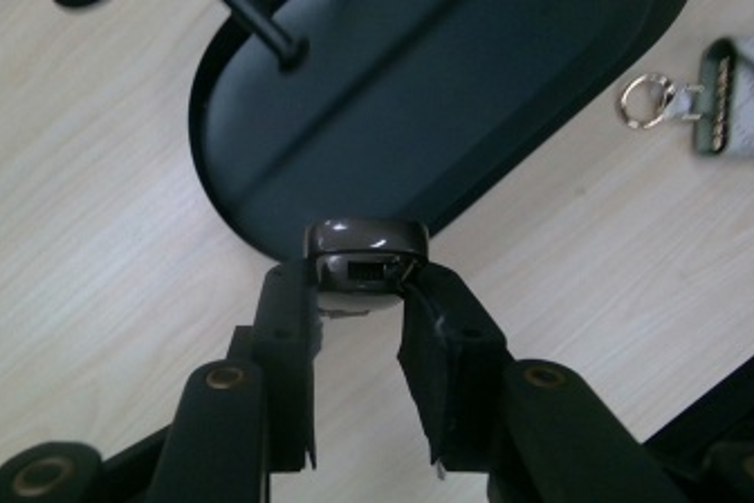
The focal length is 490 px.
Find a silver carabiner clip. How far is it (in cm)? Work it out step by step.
Pixel: (676, 99)
Opposite edges: (660, 75), (660, 122)
Apparent size = 122 − 75 = 47 px
Real size ≈ 2.7 cm
Distance = focal length × real size ÷ apparent size = 490 × 2.7 ÷ 47 = 28.1 cm
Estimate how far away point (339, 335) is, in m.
0.289
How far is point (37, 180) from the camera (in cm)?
27.5
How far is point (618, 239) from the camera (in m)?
0.286
